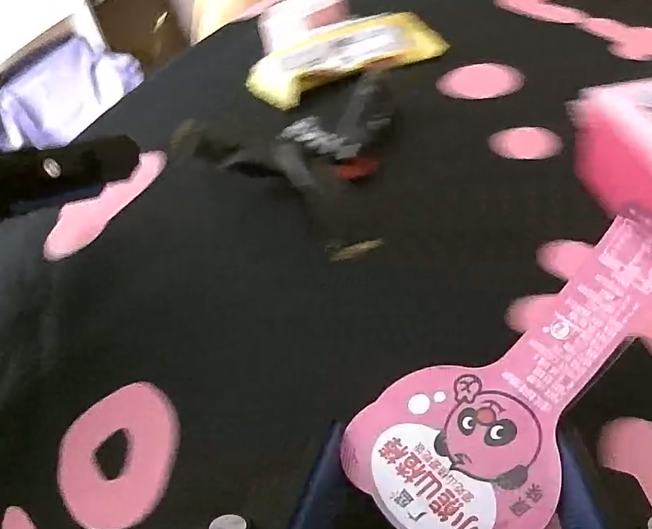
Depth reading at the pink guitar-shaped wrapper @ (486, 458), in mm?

approximately 97 mm

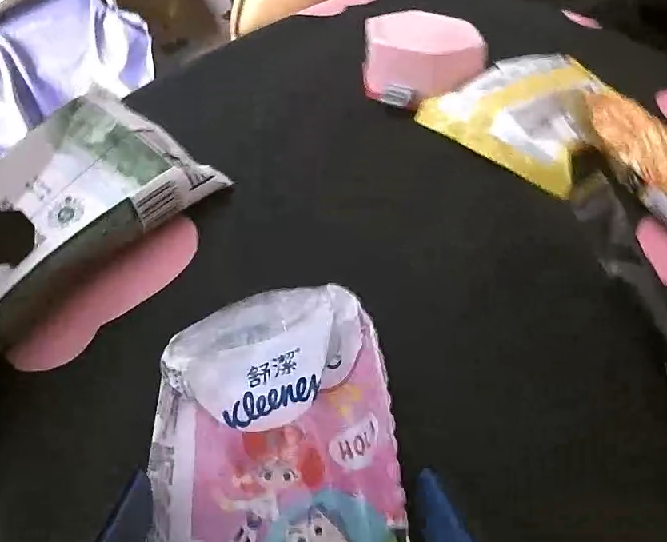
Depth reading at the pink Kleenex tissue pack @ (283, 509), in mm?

approximately 109 mm

